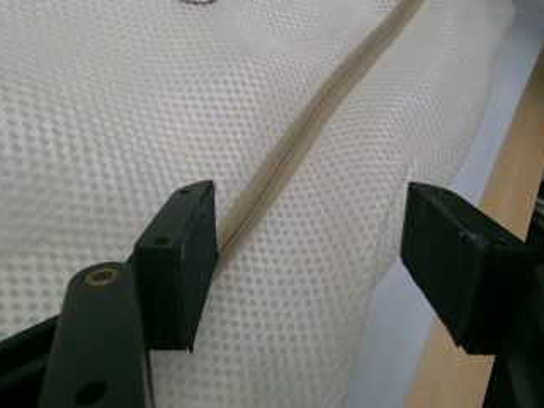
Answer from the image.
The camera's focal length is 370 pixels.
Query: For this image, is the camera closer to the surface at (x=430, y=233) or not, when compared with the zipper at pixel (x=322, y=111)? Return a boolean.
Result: true
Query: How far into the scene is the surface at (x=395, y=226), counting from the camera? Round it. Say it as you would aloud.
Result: seventeen centimetres
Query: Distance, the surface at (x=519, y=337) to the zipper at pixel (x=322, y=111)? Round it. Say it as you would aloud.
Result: fourteen centimetres
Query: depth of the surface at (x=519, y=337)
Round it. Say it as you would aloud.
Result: seven centimetres
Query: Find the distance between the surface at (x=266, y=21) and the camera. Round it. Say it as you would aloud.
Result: twenty centimetres
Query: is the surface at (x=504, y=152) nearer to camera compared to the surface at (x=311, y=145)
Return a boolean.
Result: false
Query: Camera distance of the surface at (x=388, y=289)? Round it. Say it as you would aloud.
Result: eighteen centimetres
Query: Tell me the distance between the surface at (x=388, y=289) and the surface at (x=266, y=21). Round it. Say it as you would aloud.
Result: fifteen centimetres
